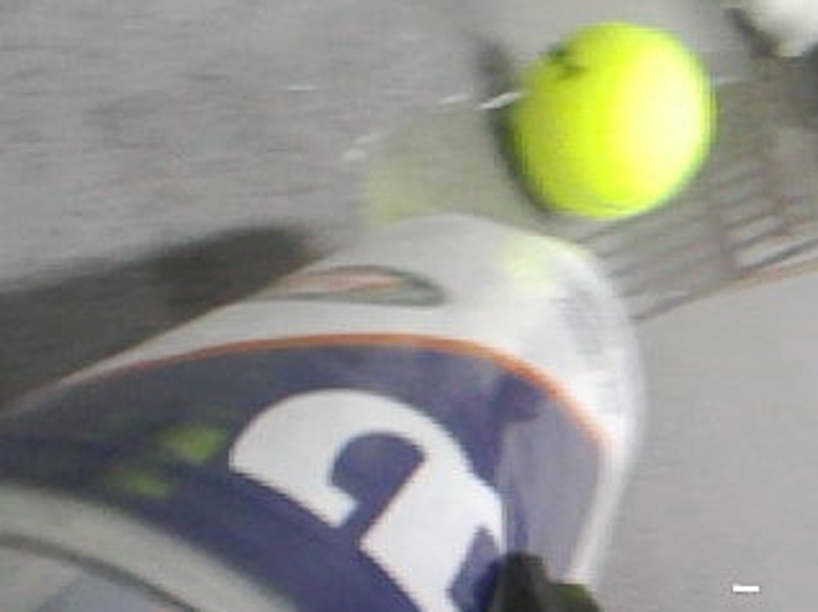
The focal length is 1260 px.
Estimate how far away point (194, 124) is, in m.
0.268
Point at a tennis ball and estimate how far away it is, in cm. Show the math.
Position in the image: (616, 109)
Edge pixels: (612, 24), (612, 217)
Size in pixels = 217 - 24 = 193 px
True size: about 6.4 cm
Distance from the camera = focal length * true size / size in pixels = 1260 * 6.4 / 193 = 41.8 cm
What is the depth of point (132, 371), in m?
0.125
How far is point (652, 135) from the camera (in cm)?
41.1
